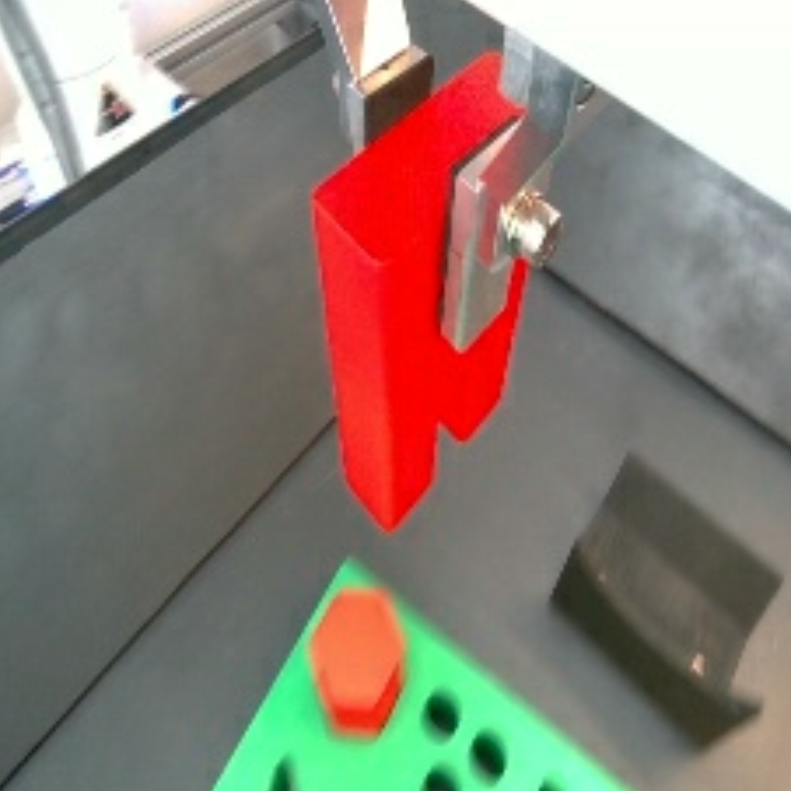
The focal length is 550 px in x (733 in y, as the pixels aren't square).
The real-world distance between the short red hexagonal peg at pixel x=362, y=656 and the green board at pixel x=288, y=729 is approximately 7.1 centimetres.
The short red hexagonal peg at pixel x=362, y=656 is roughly 4.7 centimetres across.
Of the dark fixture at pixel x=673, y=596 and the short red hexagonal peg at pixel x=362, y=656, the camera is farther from the dark fixture.
